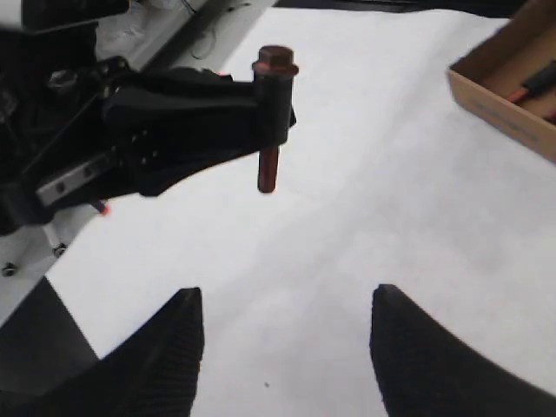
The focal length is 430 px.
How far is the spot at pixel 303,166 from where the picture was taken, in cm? 51.9 cm.
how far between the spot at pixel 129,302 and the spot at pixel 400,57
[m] 0.456 m.
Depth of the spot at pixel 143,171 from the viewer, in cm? 20.0 cm.
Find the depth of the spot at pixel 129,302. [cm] 54.9 cm.
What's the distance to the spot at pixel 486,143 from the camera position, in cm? 41.7 cm.
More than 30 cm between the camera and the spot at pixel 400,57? Yes.
